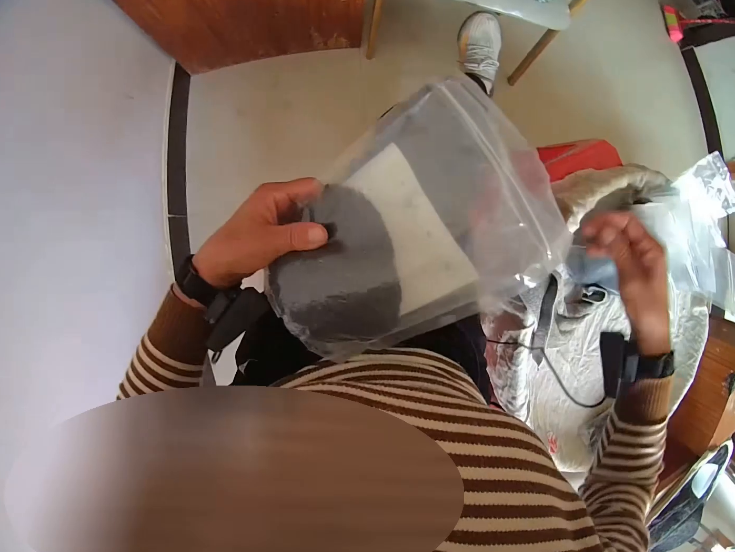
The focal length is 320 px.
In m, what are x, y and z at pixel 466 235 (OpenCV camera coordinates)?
(0.074, -0.031, 0.235)

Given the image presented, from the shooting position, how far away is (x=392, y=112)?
236 mm

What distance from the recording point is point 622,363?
24.4 cm

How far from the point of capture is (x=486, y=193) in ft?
0.707

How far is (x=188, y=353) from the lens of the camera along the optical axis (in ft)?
0.880

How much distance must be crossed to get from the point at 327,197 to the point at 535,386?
549 millimetres

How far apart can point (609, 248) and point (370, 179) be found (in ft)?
0.781

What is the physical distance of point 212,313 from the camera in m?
0.274

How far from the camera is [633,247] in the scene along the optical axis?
23.3 cm

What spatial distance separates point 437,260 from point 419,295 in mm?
38

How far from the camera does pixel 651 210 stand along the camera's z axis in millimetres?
381

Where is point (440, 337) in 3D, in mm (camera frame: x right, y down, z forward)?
(89, 75, 386)

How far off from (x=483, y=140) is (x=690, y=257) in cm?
44.9

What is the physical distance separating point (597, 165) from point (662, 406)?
0.494m

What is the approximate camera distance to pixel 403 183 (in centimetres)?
25.3

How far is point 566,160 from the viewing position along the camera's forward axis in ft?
1.713

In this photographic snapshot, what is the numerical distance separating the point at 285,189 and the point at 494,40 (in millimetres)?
592

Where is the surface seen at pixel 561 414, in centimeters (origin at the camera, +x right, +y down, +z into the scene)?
(43.3, 30.6, 58.2)
